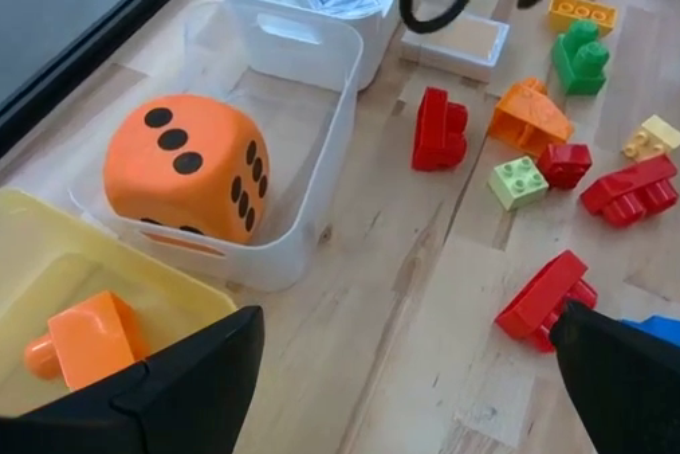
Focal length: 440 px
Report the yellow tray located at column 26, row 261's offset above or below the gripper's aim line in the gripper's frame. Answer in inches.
Move 2.3 in down.
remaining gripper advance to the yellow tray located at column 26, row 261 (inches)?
The yellow tray located at column 26, row 261 is 7.4 in ahead.
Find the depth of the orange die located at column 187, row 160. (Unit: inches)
It's 10.0 in away.
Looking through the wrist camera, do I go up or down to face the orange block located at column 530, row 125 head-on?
It's up.
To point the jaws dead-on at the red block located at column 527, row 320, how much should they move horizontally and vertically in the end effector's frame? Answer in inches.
Move 3.5 in right and 3.2 in down.
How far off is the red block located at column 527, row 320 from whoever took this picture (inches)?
That's 10.7 in.
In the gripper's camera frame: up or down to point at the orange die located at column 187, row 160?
Should be up.
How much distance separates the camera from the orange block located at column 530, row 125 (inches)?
Estimated at 13.7 in.
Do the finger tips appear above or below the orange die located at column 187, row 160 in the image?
In the image, the finger tips are below the orange die located at column 187, row 160.
